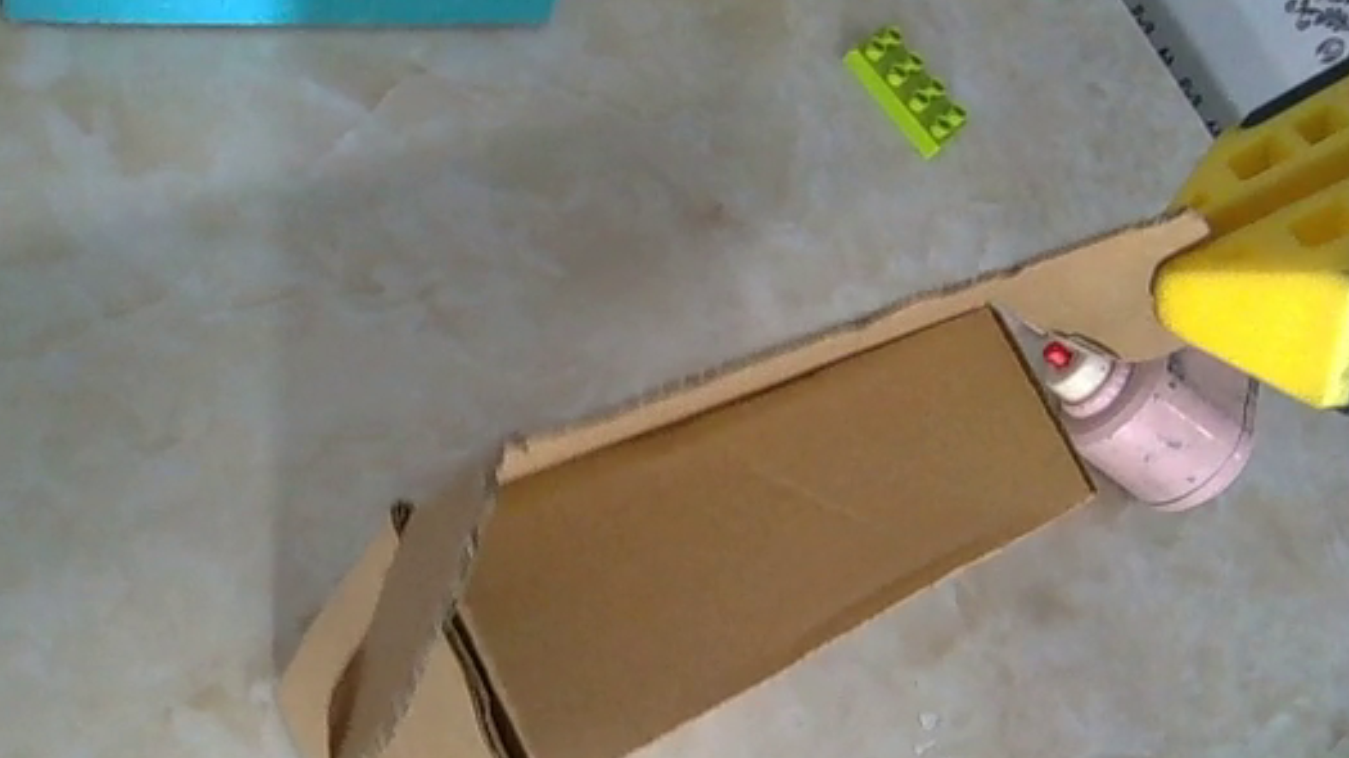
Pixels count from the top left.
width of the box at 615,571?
5.2 cm
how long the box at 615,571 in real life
23.9 cm
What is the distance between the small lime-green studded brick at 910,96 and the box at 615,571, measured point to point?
39.5 cm
